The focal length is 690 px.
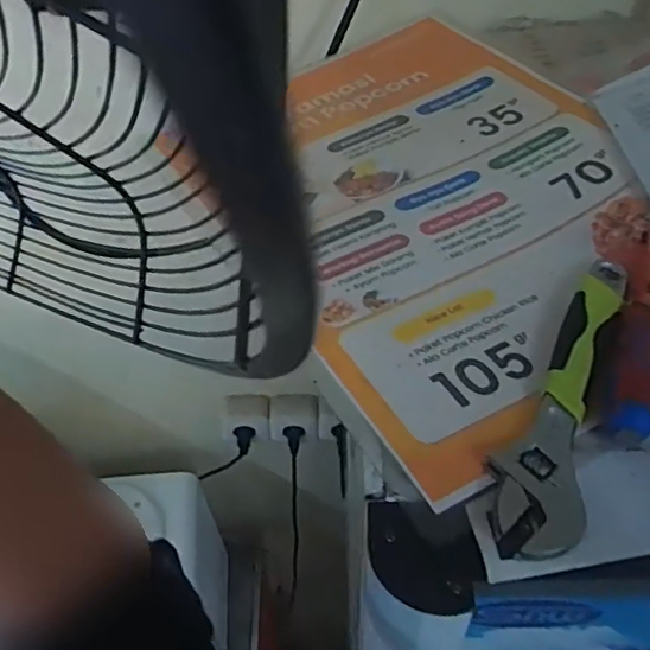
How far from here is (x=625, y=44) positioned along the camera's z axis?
591 millimetres

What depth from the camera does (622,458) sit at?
1.116ft

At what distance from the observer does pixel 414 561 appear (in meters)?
0.318

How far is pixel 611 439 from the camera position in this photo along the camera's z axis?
35.9 cm

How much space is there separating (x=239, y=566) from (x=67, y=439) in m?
0.460

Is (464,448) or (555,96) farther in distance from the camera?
(555,96)

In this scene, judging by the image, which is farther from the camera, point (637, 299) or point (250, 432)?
point (250, 432)

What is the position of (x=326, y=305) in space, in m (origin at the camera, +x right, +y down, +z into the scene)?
(0.001, -0.012, 0.426)

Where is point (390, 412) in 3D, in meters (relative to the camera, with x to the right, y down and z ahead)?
(0.035, 0.047, 0.370)

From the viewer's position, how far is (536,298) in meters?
0.429

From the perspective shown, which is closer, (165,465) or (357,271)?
(357,271)

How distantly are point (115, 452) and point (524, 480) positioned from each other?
38.83 inches

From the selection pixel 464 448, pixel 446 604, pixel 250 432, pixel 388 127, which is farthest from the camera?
pixel 250 432

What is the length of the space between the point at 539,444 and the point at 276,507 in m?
1.086

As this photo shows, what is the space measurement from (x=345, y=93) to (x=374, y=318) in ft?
0.890

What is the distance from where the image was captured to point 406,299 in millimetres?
428

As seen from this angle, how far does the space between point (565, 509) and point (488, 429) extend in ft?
0.187

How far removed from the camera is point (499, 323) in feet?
1.360

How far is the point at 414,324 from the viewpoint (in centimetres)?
41.2

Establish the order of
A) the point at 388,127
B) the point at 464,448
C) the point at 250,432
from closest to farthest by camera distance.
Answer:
the point at 464,448, the point at 388,127, the point at 250,432

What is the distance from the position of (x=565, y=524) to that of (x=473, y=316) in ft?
0.468

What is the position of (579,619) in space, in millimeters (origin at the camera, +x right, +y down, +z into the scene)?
(131, 152, 357)

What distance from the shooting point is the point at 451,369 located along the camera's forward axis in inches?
15.25
